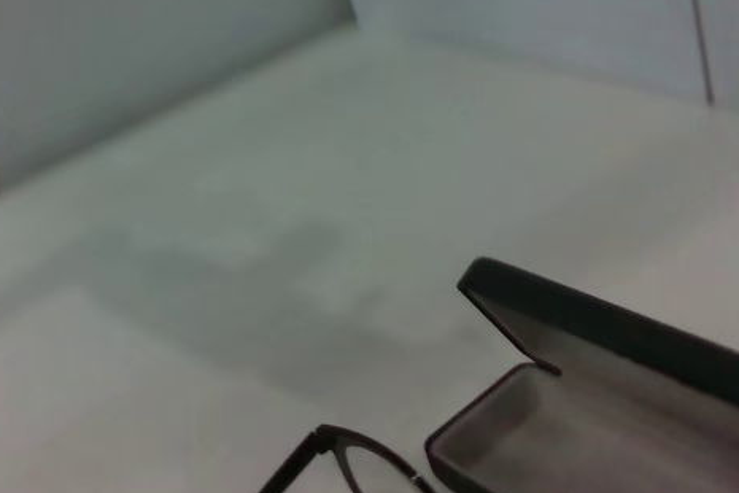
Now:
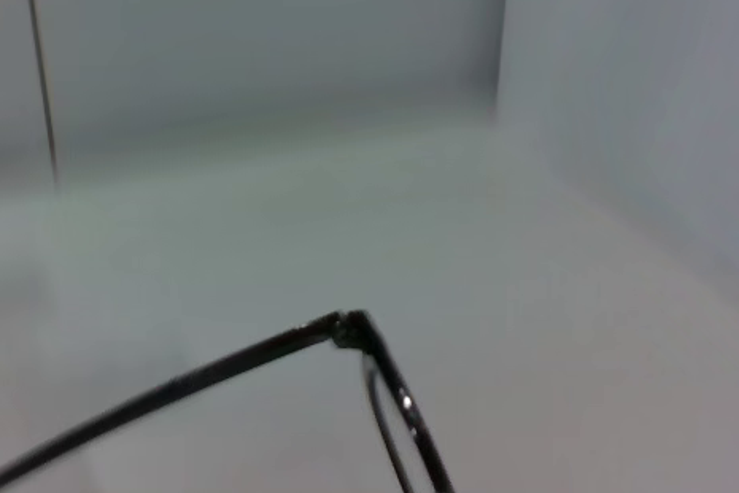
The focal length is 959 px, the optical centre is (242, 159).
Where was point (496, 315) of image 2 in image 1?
[397, 141]
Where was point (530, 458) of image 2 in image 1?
[443, 228]
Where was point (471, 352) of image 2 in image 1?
[381, 173]
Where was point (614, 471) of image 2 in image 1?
[511, 213]
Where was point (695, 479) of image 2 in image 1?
[578, 196]
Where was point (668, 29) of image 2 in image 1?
out of view
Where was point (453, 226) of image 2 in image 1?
[349, 90]
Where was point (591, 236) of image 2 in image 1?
[465, 56]
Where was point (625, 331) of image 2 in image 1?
[504, 115]
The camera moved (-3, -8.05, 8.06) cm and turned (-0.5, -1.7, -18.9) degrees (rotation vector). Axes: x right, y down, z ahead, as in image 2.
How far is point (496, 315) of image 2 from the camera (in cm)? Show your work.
Match in image 1: (397, 141)
Lens distortion: small
Corrected for the turn = (397, 141) rotated by (0.5, 1.7, 18.9) degrees = (425, 189)
Shift in y = 189 - 315 = -126 px
Pixels from centre = 189 - 159 = 30 px
Depth = (focal length · move down - pixels from centre · move ahead) / shift = (959 · (-8.05) - 30 · 8.06) / (-126) = (-7719.95 - 241.8) / (-126) = -7961.75 / (-126) = 63.2 cm
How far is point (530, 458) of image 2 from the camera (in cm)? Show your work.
Match in image 1: (443, 228)
Lens distortion: small
Corrected for the turn = (443, 228) rotated by (0.5, 1.7, 18.9) degrees = (440, 287)
Shift in y = 287 - 458 = -171 px
Pixels from centre = 287 - 159 = 128 px
Depth = (focal length · move down - pixels from centre · move ahead) / shift = (959 · (-8.05) - 128 · 8.06) / (-171) = (-7719.95 - 1031.68) / (-171) = -8751.63 / (-171) = 51.2 cm
